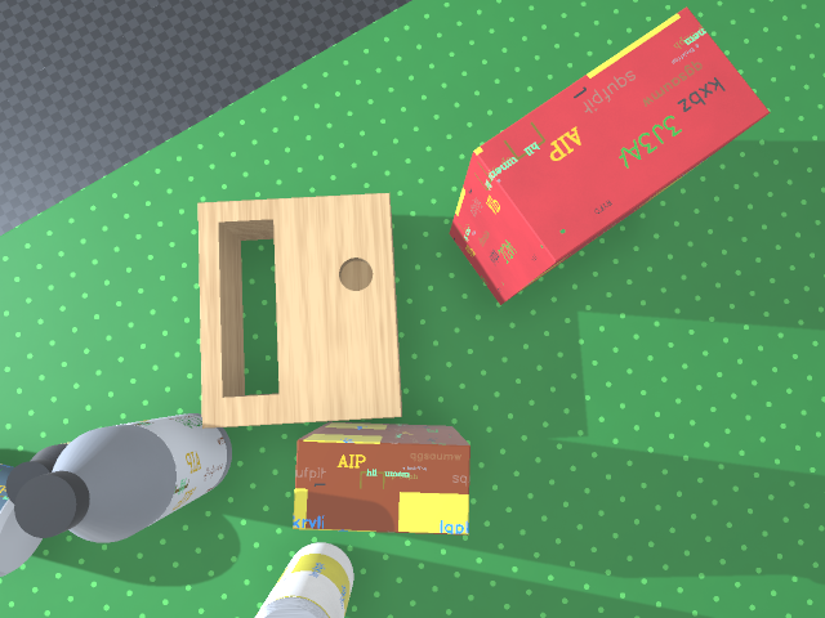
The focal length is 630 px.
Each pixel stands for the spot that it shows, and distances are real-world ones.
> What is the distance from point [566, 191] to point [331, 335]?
205 mm
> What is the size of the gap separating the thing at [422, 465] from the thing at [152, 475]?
78 mm
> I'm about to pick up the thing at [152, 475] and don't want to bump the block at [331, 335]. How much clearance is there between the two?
5 mm
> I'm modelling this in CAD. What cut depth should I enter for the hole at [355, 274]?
12 mm
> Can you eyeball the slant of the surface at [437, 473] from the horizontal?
0°
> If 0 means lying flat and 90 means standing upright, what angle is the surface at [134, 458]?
64°
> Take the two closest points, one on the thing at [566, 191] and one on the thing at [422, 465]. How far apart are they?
108 mm
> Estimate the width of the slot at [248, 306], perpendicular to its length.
41 mm
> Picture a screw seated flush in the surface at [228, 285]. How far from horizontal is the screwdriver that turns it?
0°
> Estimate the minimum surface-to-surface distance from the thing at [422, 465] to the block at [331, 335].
4 mm
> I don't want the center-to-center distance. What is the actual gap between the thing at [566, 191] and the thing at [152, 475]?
245 mm
